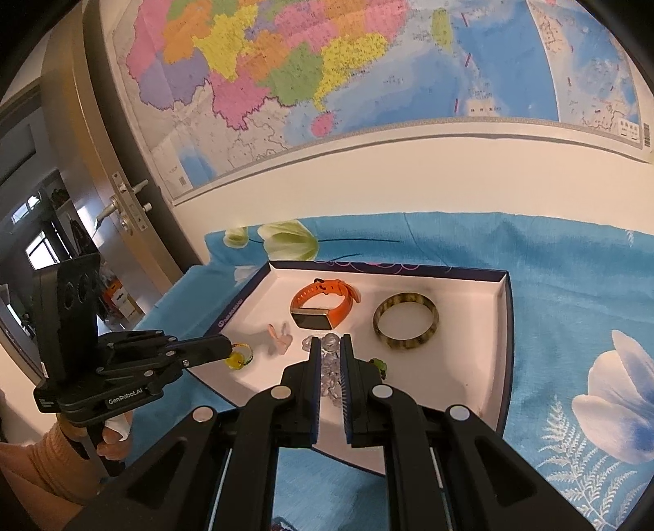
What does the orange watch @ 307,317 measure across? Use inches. 2.7 in
